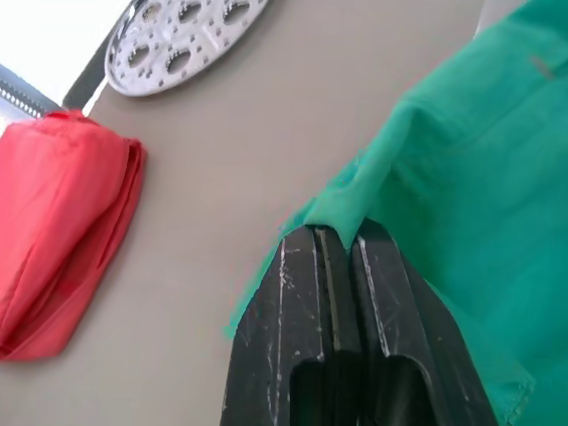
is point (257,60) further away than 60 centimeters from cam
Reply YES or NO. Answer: NO.
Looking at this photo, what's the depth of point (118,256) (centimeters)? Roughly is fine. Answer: It's 32 centimeters away.
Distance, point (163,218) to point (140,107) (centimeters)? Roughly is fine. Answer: Looks like 17 centimeters.
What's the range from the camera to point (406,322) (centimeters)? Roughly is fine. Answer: 6 centimeters or so.
